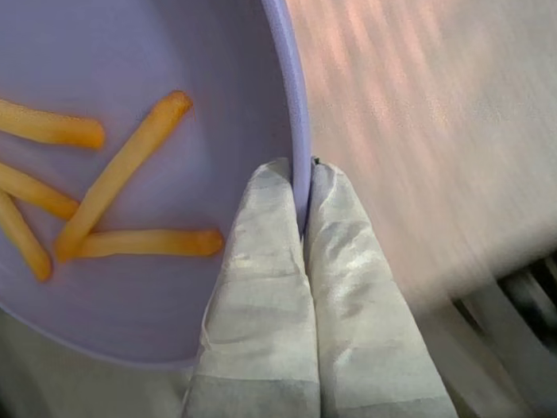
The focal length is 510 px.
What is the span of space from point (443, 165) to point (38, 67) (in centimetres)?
21.4

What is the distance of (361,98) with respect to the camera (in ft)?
0.991

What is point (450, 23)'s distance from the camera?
25.9cm

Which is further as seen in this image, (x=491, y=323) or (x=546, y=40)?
(x=491, y=323)

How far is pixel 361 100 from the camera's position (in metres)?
0.302

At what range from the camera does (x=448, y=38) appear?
26.2 cm

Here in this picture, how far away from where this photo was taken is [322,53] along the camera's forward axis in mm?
302

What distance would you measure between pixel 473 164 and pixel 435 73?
0.177 ft

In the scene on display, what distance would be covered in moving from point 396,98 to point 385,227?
0.280ft

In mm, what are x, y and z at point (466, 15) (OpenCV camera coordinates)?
(90, -94, 253)

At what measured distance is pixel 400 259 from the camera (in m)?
0.339

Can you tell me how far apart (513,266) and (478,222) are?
0.033 m

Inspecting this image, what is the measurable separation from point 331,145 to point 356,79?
0.046 metres

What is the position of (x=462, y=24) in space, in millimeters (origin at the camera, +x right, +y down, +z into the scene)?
(90, -91, 256)

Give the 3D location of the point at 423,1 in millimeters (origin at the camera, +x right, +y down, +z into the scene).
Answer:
(72, -104, 260)

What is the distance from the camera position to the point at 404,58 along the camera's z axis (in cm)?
27.8

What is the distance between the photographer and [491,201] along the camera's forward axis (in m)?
0.289

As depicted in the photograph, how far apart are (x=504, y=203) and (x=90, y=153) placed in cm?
21.6

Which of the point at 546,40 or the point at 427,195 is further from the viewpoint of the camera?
the point at 427,195

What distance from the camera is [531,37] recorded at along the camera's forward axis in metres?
0.243
